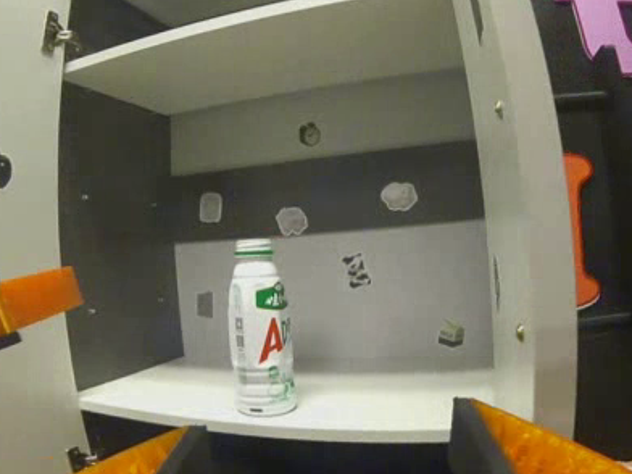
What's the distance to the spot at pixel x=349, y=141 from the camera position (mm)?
762 mm

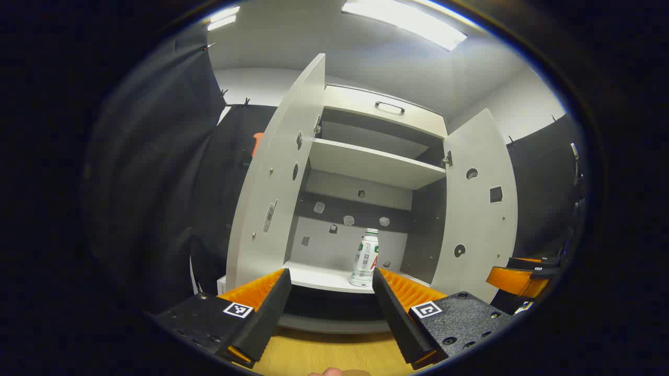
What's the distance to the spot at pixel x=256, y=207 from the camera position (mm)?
175 mm

